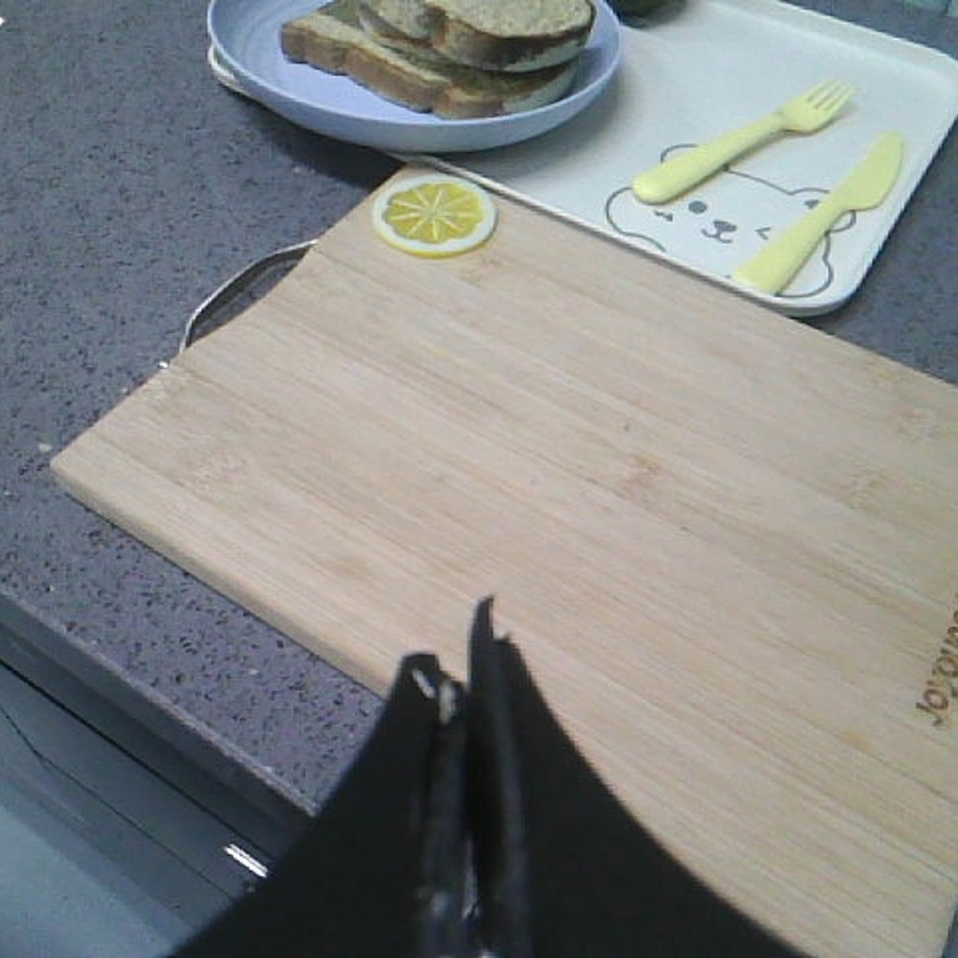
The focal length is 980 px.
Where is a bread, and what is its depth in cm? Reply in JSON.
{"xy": [487, 34], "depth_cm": 47.3}
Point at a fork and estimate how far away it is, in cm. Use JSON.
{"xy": [807, 110], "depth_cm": 54.6}
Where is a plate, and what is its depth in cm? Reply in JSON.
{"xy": [320, 100], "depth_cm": 52.8}
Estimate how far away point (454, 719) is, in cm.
9.5
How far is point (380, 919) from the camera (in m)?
0.065
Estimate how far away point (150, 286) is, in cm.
45.2
